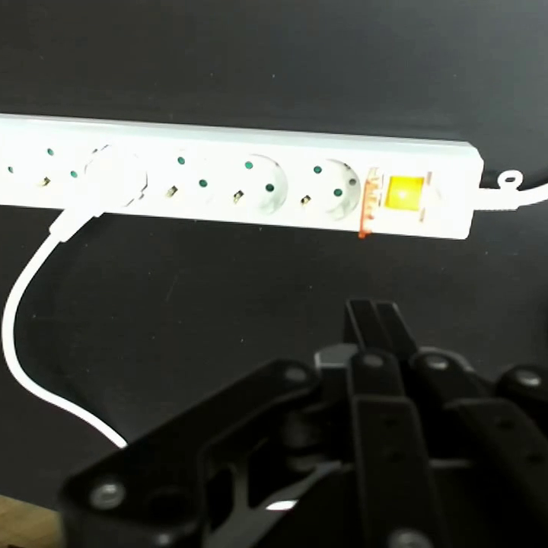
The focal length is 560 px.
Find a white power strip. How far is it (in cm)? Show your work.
Location: (383, 185)
Edge pixels: (204, 219), (210, 127)
Size in the image = √((210 - 204)² + (219 - 127)²) = 92 px
Real size ≈ 5.6 cm
Distance from the camera = focal length · real size / size in the image = 560 · 5.6 / 92 = 34.1 cm
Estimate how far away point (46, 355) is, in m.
0.459
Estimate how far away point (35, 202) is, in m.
0.361
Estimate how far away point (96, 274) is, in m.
0.416
